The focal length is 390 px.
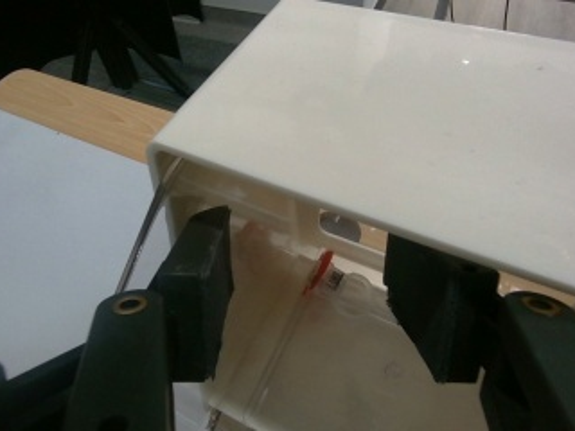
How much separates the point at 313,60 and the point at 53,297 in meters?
0.34

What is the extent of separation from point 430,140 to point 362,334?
0.12 meters

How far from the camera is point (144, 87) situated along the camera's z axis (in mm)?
1508

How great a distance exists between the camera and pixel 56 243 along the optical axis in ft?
1.20

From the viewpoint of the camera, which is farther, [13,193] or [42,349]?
[13,193]

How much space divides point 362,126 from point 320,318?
0.398 feet

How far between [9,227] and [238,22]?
166.9cm

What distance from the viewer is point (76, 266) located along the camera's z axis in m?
0.35

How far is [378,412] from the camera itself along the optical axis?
0.16 m

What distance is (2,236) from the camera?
0.37m

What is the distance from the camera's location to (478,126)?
7.8 cm

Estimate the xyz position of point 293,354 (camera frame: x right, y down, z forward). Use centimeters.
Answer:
(0.3, 6.1, 17.2)

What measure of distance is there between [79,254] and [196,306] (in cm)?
34.0

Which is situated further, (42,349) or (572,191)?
(42,349)

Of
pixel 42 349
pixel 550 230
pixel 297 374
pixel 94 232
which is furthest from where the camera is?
pixel 94 232

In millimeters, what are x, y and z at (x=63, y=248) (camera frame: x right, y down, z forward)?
(-213, 32, 363)

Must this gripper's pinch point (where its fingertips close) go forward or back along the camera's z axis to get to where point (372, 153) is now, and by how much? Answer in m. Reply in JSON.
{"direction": "back", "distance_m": 0.038}

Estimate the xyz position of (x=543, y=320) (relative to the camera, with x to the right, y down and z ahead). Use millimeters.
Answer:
(42, 17, 66)

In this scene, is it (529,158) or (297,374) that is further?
(297,374)

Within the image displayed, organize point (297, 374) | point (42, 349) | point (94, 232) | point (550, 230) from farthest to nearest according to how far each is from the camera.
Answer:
point (94, 232) → point (42, 349) → point (297, 374) → point (550, 230)

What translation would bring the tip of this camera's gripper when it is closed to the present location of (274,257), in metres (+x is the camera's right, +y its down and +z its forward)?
(-0.012, 0.015, 0.084)

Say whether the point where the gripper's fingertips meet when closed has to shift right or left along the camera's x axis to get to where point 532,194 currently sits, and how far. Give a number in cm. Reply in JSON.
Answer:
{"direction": "right", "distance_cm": 3.7}

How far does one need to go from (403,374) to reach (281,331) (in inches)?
2.17

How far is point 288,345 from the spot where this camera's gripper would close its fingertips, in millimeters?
81

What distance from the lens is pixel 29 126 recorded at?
46.6 centimetres

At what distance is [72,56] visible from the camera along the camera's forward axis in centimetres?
149.8

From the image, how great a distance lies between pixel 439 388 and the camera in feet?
0.54
